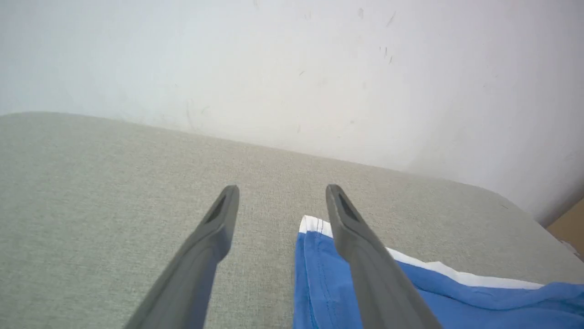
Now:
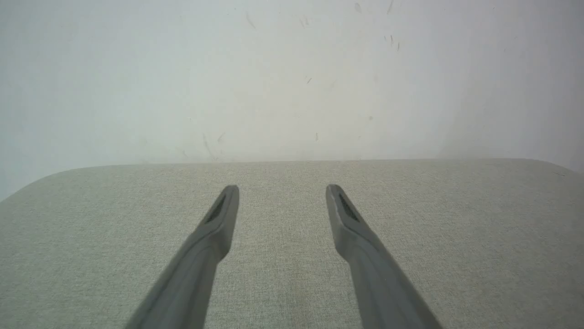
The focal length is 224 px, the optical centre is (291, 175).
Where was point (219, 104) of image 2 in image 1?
[208, 75]
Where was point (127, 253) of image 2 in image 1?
[89, 204]
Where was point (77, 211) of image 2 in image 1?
[42, 155]
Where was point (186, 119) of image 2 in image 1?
[171, 84]
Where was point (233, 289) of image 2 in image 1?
hidden
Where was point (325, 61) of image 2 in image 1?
[320, 57]
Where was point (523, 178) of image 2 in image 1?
[470, 203]
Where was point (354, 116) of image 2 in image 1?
[337, 116]
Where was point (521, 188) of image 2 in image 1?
[466, 211]
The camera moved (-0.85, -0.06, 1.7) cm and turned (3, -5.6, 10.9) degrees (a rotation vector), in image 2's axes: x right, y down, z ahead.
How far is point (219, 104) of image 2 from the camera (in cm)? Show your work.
Same point in image 1: (208, 75)
Lens distortion: small
Without the rotation = (208, 75) rotated by (-3, 5.6, -10.9) degrees = (218, 106)
Disparity in y = 106 − 104 = 2 px, too small to triangulate
Depth ≈ 48.7 cm
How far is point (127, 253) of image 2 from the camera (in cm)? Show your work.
Same point in image 1: (89, 204)
Lens distortion: too large to triangulate
Depth ≈ 22.0 cm
